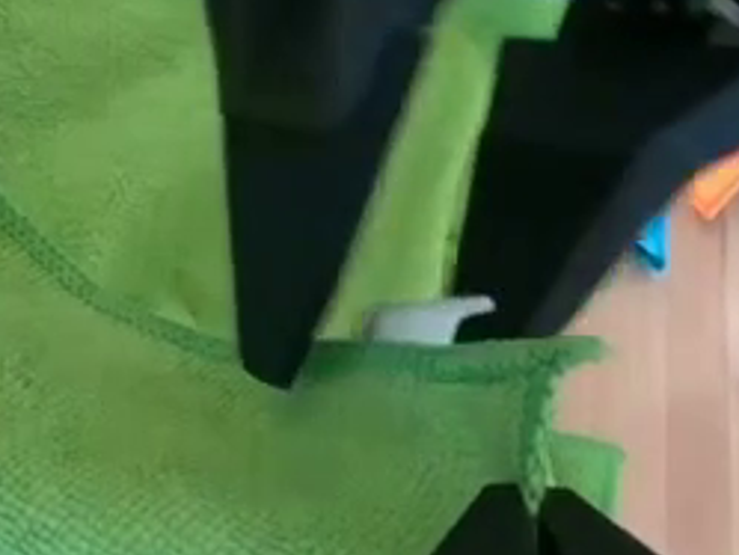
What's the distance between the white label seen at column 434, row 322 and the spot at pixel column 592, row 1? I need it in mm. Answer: 68 mm
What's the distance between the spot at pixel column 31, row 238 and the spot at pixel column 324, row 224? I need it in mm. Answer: 111 mm
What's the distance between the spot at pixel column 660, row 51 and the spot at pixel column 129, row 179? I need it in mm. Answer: 148 mm
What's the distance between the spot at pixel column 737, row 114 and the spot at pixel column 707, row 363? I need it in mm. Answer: 312 mm
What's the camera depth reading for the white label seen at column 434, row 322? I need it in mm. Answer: 164 mm
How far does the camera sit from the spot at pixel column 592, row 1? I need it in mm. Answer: 182 mm
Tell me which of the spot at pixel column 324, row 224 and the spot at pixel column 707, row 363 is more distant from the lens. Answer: the spot at pixel column 707, row 363
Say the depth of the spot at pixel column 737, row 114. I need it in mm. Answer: 160 mm
